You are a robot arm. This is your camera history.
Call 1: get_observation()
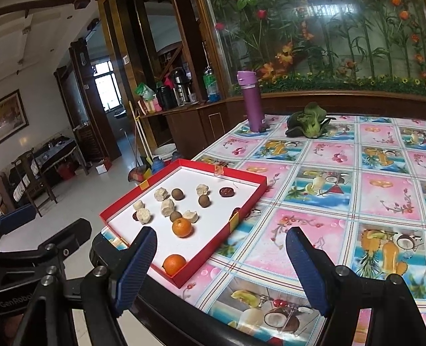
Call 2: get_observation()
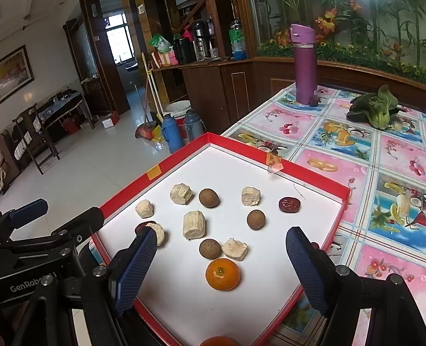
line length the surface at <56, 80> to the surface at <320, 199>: 5.071 m
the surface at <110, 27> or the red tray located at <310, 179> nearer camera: the red tray located at <310, 179>
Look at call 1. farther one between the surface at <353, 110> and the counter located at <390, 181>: the surface at <353, 110>
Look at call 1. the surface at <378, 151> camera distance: 0.392 m
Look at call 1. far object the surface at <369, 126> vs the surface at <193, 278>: the surface at <369, 126>
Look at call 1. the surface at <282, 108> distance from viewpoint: 1.383 m
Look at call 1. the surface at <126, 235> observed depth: 0.358 m
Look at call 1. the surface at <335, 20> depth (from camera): 0.900 m
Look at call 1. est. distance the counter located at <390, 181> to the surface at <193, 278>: 0.402 m
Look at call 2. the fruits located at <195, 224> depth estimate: 0.221 m
